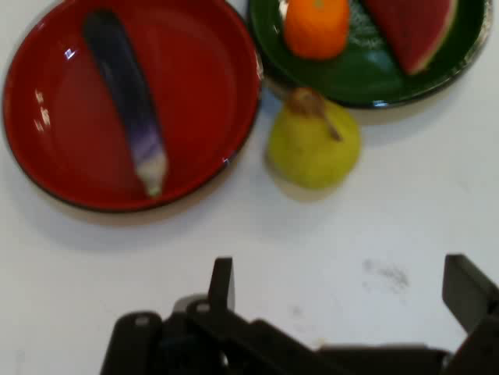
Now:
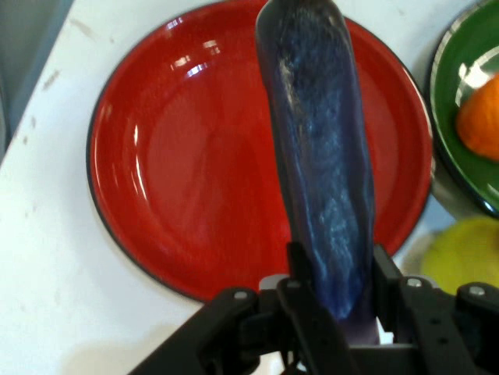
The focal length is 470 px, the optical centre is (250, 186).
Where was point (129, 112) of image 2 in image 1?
[33, 89]
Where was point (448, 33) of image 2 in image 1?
out of view
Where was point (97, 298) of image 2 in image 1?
[36, 230]
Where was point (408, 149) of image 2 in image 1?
[245, 63]
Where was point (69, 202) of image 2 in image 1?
[4, 168]
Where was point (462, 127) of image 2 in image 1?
[286, 38]
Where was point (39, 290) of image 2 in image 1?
out of view
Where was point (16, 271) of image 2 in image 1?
out of view
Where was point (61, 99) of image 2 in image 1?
out of view
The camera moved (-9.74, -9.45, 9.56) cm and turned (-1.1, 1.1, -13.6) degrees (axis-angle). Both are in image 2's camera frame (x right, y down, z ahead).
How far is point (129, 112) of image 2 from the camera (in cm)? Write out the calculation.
Match in image 1: (33, 89)
Lens distortion: small
Without the rotation = (33, 89) rotated by (1.1, -1.1, 13.6) degrees = (51, 29)
Parallax in y = 29 - 112 = -83 px
Pixels from centre = 29 - 186 = -157 px
Depth = (focal length × move down - pixels from centre × move ahead) / parallax = (470 × (-9.45) - (-157) × 9.56) / (-83) = (-4441.5 - (-1500.92)) / (-83) = -2940.58 / (-83) = 35.4 cm
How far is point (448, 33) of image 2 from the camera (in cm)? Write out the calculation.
Match in image 1: out of view, so can't triangulate
Depth ≈ 35.8 cm
